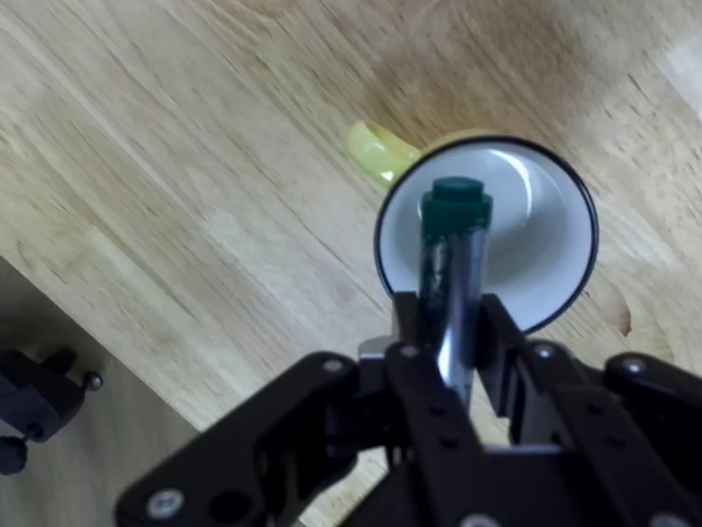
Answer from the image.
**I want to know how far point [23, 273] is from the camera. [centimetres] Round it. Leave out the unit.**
38

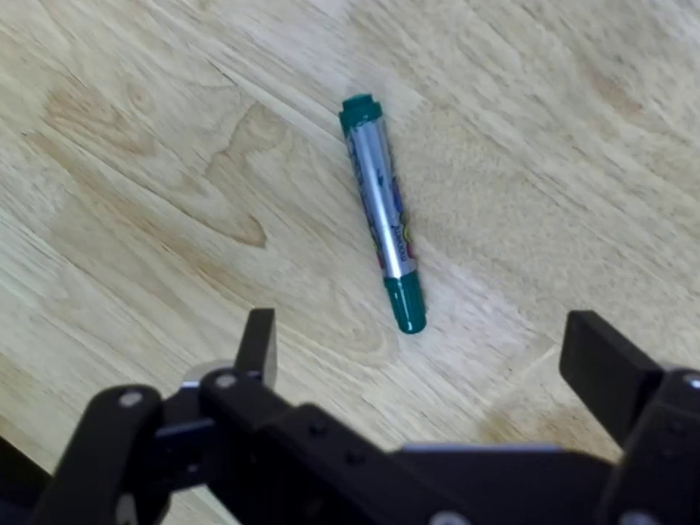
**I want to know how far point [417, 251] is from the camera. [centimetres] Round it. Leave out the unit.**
27

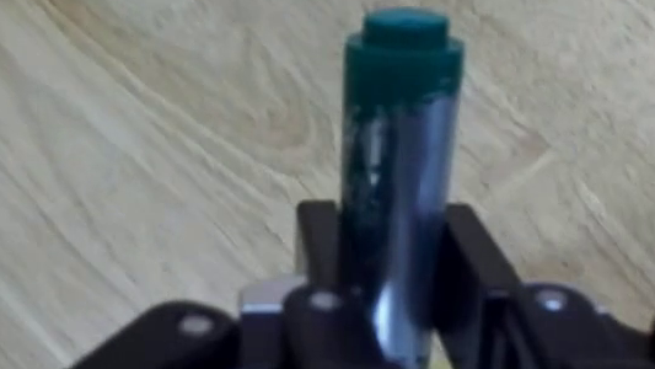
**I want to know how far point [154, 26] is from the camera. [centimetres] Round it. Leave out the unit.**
33

